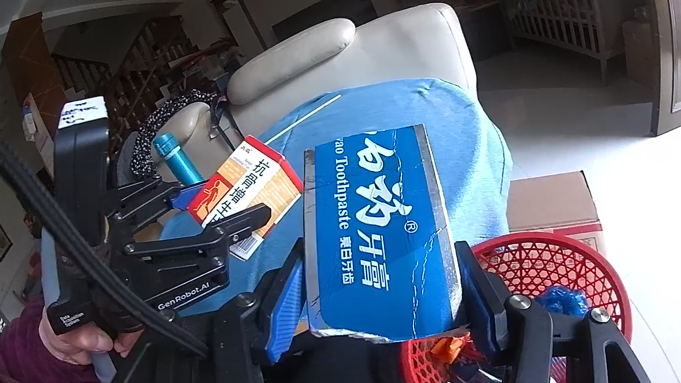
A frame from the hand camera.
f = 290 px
> Tell me how wide the blue toothpaste box is.
~5.4 centimetres
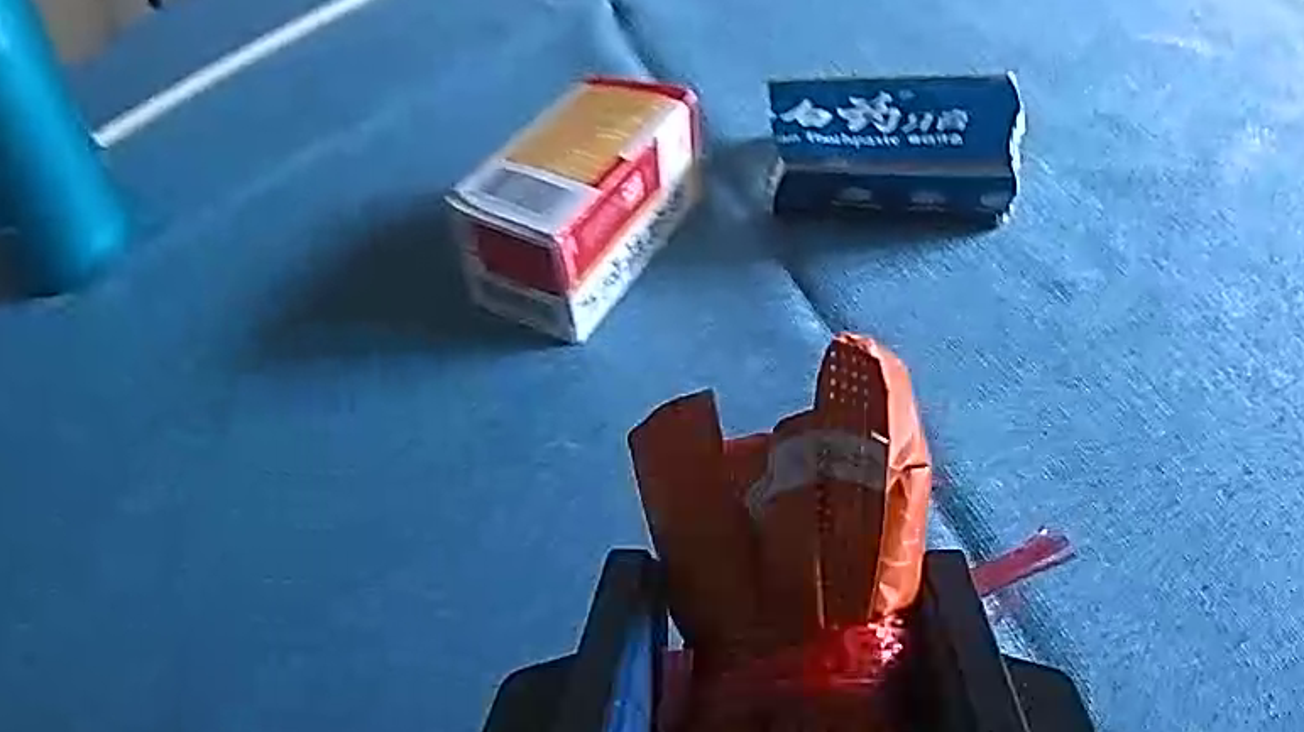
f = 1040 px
> Tell me how wide the red-and-white box at (574, 205) is.
~6.1 centimetres
